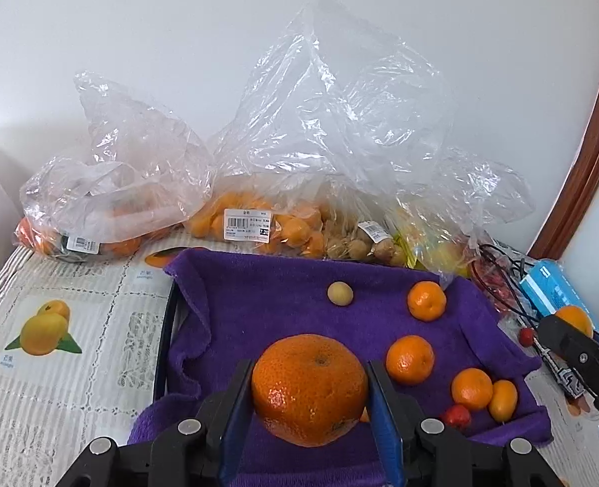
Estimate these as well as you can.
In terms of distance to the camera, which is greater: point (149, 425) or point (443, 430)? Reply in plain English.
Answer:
Of point (149, 425) and point (443, 430), the more distant from the viewpoint is point (149, 425).
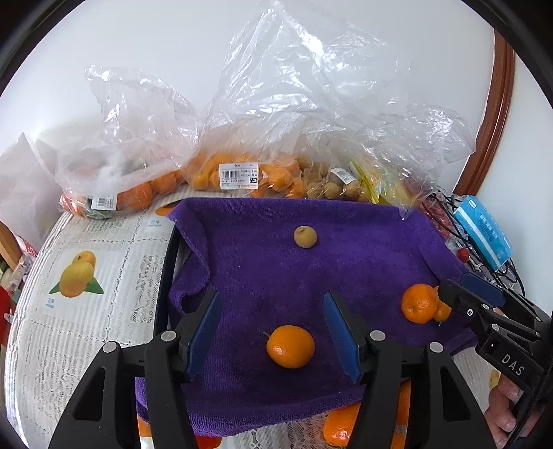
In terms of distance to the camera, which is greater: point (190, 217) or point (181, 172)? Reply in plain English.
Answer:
Of point (190, 217) and point (181, 172), the more distant from the viewpoint is point (181, 172).
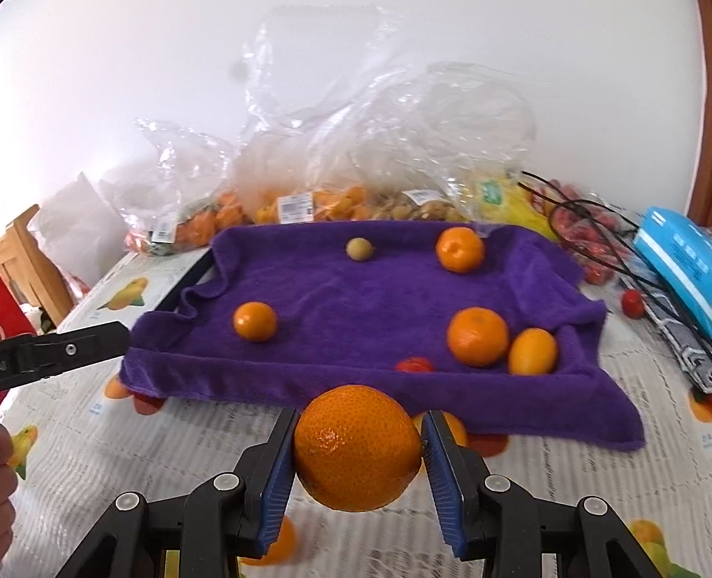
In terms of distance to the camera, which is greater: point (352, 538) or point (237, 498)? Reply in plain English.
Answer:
Of point (352, 538) and point (237, 498), the more distant from the viewpoint is point (352, 538).
